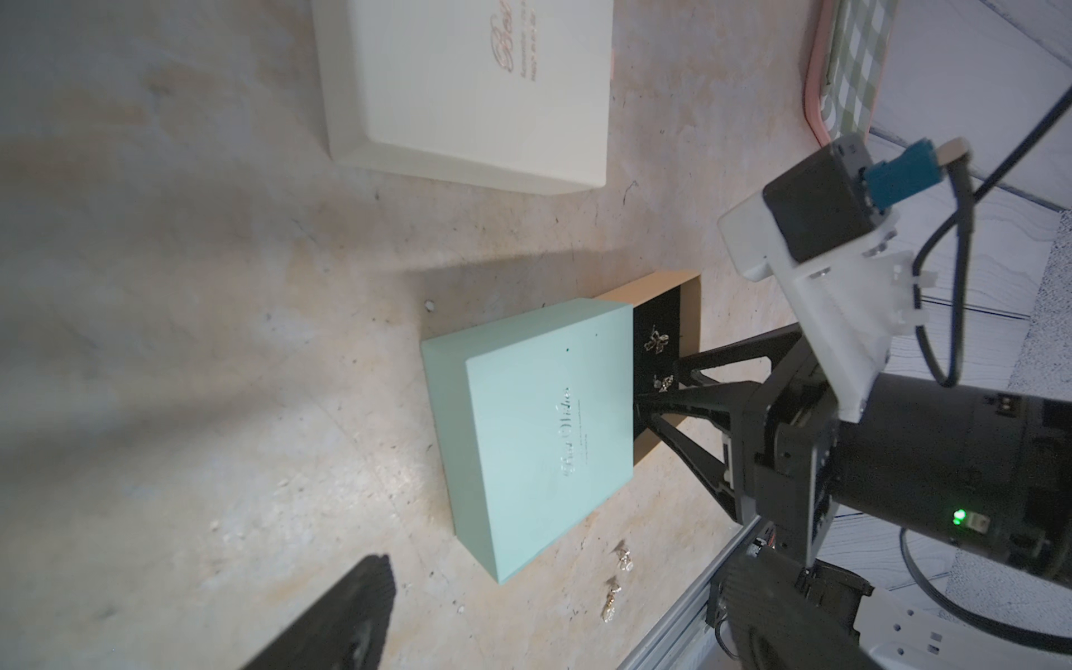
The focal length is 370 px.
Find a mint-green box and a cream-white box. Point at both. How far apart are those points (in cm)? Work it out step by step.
Mint-green box: pixel (530, 378), depth ≈ 14.2 cm
Cream-white box: pixel (467, 89), depth ≈ 10.7 cm
Difference in the image plane ≈ 8.1 cm
Depth difference = 14.2 - 10.7 = 3.5 cm
Total distance = √(difference in the image plane² + depth difference²) = √(8.1² + 3.5²) = 8.8 cm
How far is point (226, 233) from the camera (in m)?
0.104
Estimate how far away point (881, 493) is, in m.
0.137
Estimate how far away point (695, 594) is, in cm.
41.0
